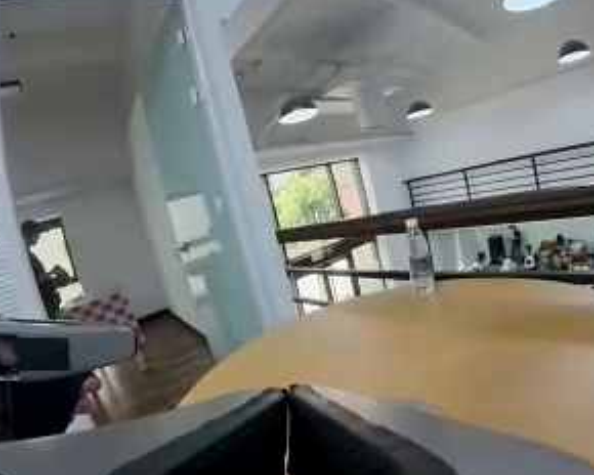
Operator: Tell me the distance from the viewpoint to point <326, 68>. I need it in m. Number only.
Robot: 4.636
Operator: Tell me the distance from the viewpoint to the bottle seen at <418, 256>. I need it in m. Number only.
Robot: 0.831
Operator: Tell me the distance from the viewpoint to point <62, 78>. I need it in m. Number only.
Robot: 2.532
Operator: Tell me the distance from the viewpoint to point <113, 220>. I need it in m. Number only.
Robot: 3.540
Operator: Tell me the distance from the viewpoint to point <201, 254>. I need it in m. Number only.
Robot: 1.856
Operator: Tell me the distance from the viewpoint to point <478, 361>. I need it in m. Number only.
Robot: 0.488
